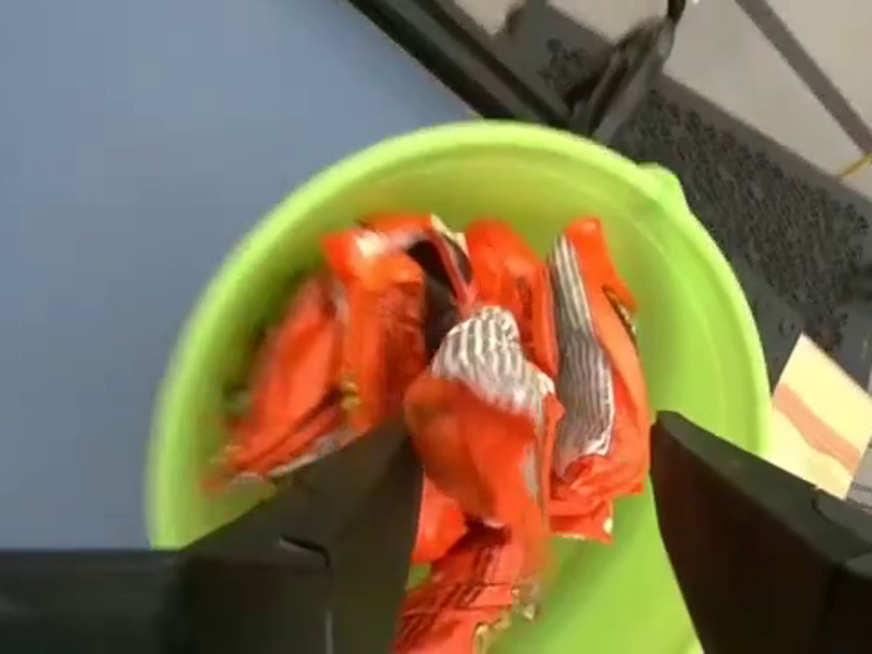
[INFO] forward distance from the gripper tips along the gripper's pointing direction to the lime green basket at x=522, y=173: 1.8 in
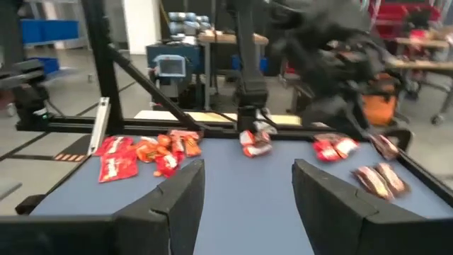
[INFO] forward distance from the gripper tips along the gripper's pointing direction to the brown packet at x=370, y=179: 11.0 in
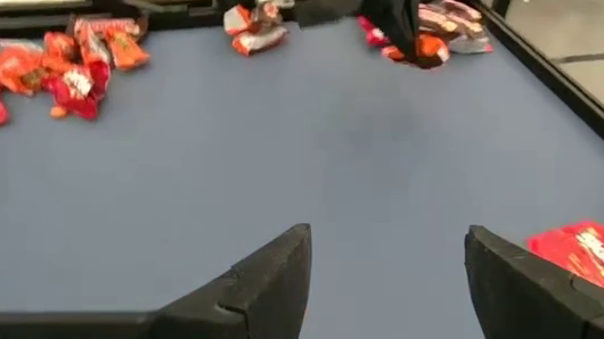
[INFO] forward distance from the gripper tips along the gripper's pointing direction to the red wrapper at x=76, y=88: 10.9 in
